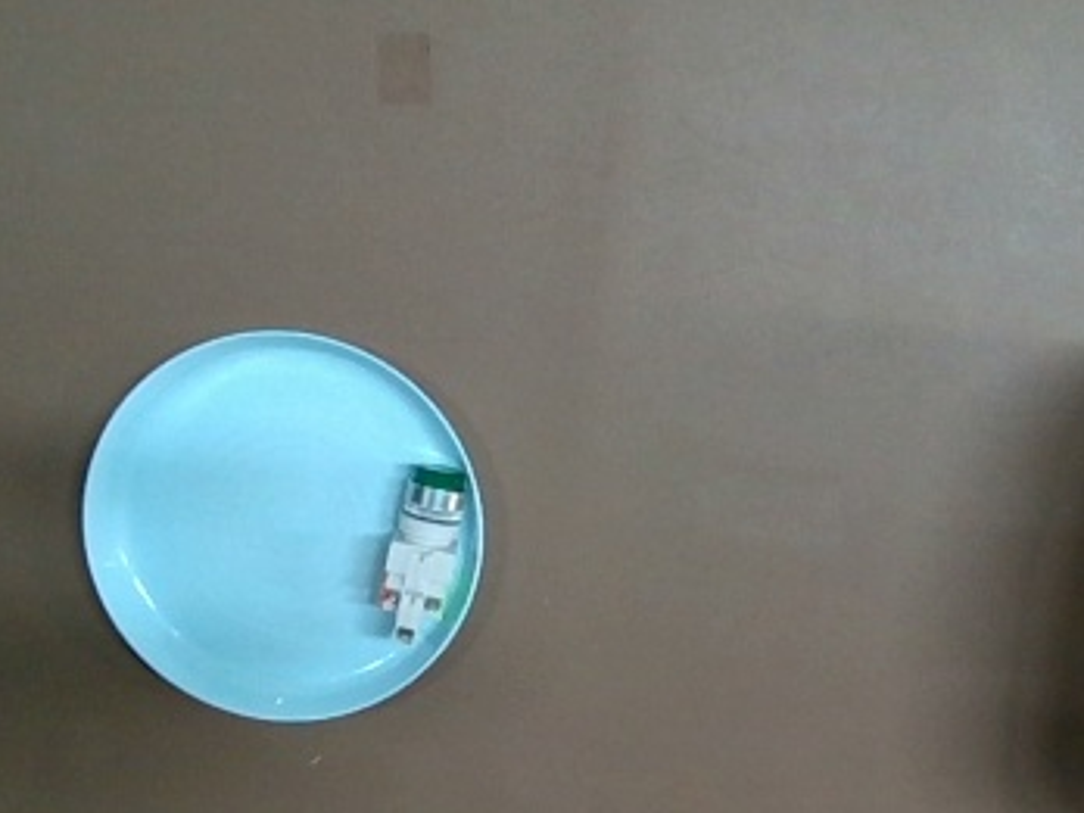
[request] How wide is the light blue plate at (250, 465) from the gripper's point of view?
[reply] The light blue plate at (250, 465): about 18.5 centimetres.
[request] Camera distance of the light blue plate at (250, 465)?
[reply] The depth is 56.7 centimetres.
